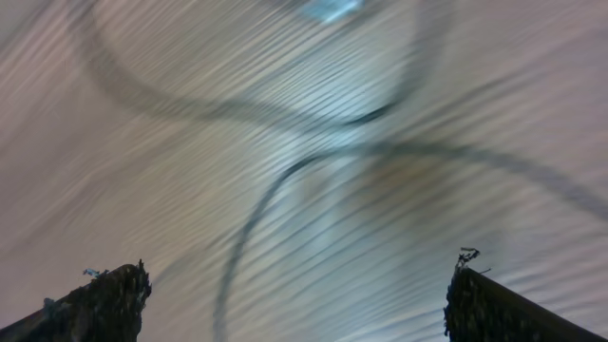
What's the depth to the spot at pixel <100, 310>?
Answer: about 7.3 centimeters
What's the camera's distance to the spot at pixel <161, 291>?
Answer: about 27.3 centimeters
Camera-to-spot at pixel <443, 303> range?
Answer: about 22.2 centimeters
need distance the spot at pixel <100, 310> to the spot at pixel <81, 63>
Answer: about 27.7 centimeters
Which is at a greater distance from the camera, the spot at pixel <81, 63> or the spot at pixel <399, 241>?
Answer: the spot at pixel <81, 63>
Work out how far the spot at pixel <227, 34> is from the camera's viewpoint.
Answer: about 23.8 centimeters
